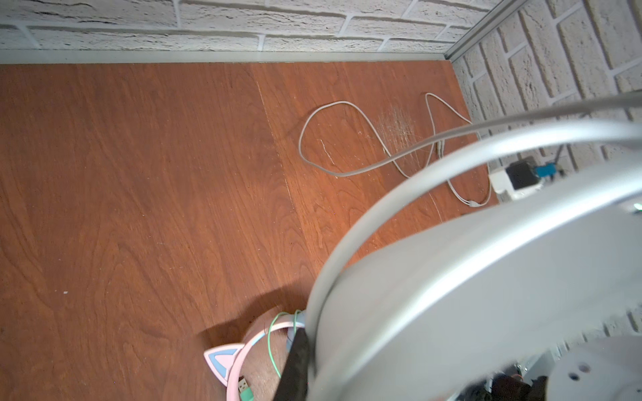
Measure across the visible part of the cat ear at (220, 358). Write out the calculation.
True size ~ 4.0 cm
Edges: (204, 351), (232, 364)
Apparent size = sqrt((232 - 204)**2 + (364 - 351)**2) = 31 px
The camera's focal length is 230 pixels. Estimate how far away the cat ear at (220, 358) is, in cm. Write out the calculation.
Depth = focal length * true size / apparent size = 230 * 4.0 / 31 = 29.7 cm
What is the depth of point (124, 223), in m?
0.31
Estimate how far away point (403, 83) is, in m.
0.57
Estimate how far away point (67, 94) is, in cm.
30.7
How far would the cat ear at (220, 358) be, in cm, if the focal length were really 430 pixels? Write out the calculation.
Depth = focal length * true size / apparent size = 430 * 4.0 / 31 = 55.5 cm
